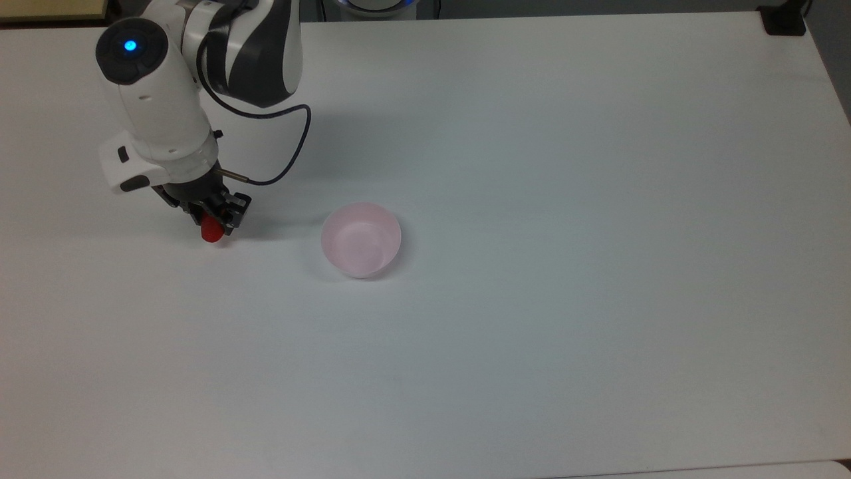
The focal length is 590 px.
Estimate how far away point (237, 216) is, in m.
0.801
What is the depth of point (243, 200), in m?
0.790
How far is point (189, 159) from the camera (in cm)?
66.8
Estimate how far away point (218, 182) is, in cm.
75.6
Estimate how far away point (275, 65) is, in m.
0.630
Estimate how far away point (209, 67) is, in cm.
63.3
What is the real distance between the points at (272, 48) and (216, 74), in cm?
7.0
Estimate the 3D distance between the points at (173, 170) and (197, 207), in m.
0.184
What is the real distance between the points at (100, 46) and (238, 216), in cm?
28.8
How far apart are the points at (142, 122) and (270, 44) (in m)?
0.152
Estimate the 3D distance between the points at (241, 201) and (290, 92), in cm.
19.1
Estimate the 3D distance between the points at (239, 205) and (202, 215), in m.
0.122
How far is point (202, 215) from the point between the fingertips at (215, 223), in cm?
2.2
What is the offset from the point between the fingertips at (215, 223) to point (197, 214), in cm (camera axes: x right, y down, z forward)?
-1.9, -1.3, -2.1
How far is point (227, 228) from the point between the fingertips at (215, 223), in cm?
3.2
